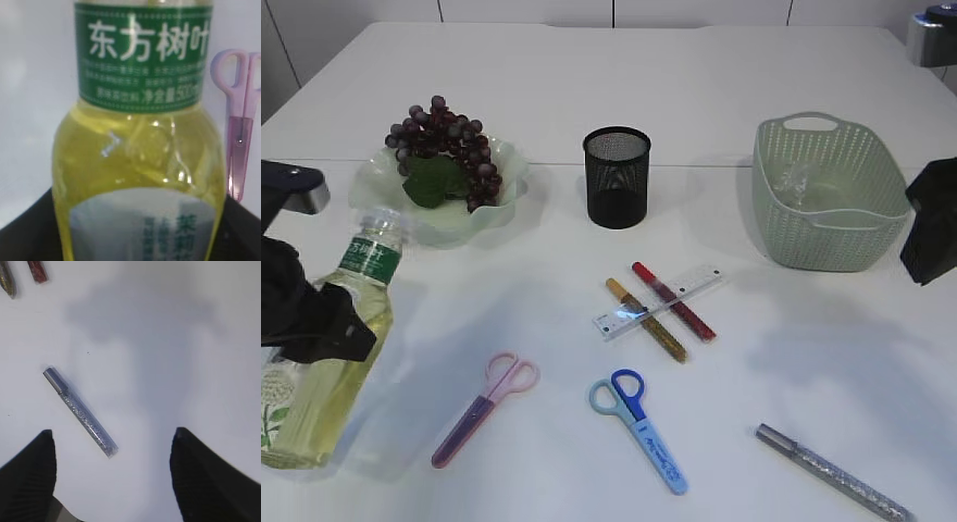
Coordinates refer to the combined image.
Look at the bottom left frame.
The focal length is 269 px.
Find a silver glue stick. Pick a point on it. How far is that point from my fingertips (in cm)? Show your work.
Where the fingertips would meet: at (112, 436), depth ≈ 12.1 cm
Silver glue stick: at (81, 412), depth ≈ 31.9 cm
Ahead = object depth - fingertip depth = 31.9 - 12.1 = 19.8 cm
Right of the fingertips ≈ -3.8 cm
Down from the fingertips ≈ 1.3 cm
Distance = √(ahead² + right² + down²) = √(19.8² + (-3.8)² + 1.3²) = 20.2 cm
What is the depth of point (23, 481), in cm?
8.1
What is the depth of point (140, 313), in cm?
31.9
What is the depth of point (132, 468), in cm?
33.5
